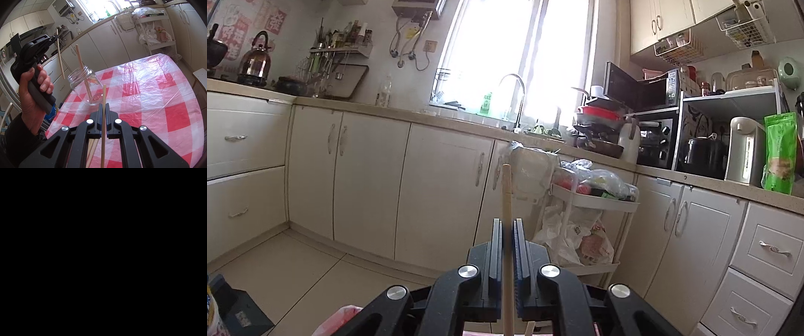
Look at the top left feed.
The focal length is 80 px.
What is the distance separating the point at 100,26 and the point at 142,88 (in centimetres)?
99.0

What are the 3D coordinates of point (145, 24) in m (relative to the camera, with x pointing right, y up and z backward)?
(0.382, 0.573, -0.489)

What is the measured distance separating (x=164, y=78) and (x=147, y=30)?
0.65m

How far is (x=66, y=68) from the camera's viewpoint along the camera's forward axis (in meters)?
1.41

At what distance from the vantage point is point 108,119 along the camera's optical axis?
84mm

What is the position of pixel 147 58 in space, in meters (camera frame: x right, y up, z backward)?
(0.188, 0.119, -0.294)

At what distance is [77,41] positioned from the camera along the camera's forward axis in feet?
3.35

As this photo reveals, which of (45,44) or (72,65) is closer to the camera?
(45,44)

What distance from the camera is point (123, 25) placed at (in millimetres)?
632

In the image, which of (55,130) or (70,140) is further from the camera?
(55,130)

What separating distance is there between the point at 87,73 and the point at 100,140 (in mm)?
170

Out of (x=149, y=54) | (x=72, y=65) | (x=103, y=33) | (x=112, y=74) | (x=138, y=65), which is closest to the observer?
(x=138, y=65)

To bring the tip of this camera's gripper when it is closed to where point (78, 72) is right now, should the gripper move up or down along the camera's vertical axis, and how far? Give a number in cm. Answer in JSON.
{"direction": "up", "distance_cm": 7.4}

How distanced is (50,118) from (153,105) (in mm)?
817

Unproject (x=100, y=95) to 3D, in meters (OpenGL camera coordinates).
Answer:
(-0.013, -0.029, -0.251)

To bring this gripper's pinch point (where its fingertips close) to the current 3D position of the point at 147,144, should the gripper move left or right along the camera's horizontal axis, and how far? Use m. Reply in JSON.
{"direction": "right", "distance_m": 0.035}

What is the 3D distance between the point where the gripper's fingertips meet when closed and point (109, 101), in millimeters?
111

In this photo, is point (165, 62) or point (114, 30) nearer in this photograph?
point (165, 62)

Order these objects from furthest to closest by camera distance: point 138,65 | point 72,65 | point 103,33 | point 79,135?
point 72,65, point 103,33, point 138,65, point 79,135

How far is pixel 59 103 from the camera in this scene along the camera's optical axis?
1.17 metres

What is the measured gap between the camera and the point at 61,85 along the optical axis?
126.6 centimetres

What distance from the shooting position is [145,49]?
0.78 metres

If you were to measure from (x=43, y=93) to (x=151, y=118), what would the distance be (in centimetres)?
23.3

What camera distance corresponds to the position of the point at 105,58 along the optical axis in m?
1.13

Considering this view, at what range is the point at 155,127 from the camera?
0.380ft

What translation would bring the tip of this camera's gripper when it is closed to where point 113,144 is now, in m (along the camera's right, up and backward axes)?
(0.017, -0.084, -0.003)

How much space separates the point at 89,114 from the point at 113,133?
0.18 m
